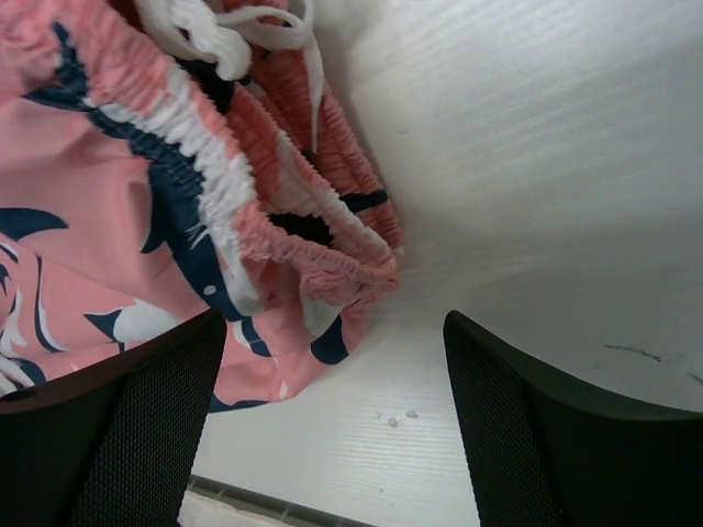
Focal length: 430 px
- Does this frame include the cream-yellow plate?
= Nope.
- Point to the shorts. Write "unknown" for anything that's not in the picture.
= 219,187
